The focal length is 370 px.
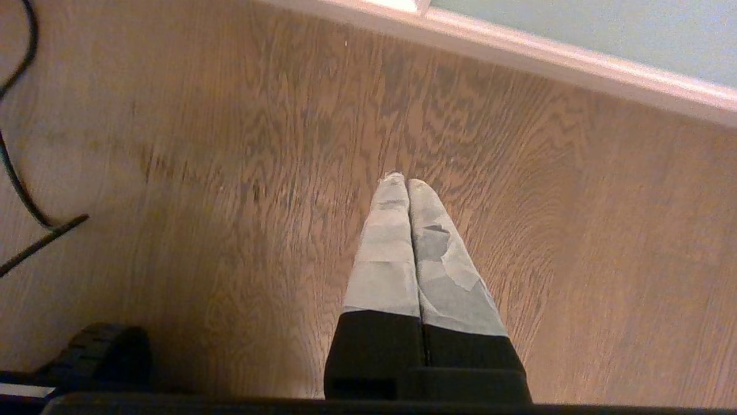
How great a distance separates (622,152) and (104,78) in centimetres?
76.1

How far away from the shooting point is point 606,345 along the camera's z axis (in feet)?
1.930

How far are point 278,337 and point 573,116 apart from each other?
1.799ft

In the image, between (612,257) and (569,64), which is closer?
(569,64)

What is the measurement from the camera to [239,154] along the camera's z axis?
0.534 meters

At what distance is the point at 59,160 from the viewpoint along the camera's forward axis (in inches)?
20.79

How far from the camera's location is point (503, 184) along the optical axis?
1.806ft

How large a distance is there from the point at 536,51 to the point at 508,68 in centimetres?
6.8

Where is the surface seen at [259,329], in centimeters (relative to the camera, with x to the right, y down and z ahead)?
(-16.7, 18.1, 55.9)

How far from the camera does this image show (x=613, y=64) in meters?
0.459

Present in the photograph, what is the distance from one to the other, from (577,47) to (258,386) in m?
0.645

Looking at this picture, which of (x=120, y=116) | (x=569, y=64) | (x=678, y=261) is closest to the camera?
(x=569, y=64)

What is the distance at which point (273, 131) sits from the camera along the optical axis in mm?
532

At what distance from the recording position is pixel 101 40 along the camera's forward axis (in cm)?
51.4

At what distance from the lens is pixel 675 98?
1.686ft

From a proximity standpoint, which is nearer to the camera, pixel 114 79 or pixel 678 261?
pixel 114 79

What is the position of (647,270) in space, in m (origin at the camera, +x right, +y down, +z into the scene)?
(0.435, 0.096, 0.578)

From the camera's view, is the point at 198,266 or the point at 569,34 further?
the point at 198,266

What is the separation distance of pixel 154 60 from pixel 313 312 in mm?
426

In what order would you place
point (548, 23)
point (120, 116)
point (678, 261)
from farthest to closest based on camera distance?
point (678, 261), point (120, 116), point (548, 23)

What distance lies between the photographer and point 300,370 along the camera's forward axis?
1.860ft

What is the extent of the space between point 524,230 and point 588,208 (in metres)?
0.104

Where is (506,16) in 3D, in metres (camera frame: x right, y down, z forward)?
(0.158, -0.224, 0.429)
